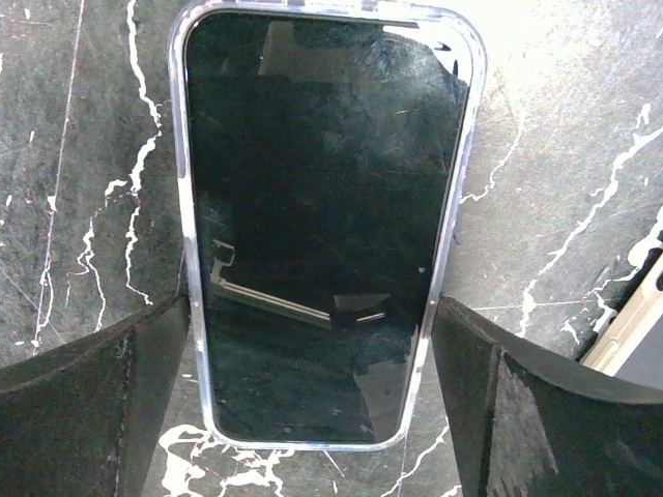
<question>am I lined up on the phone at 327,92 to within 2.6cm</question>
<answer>nope</answer>
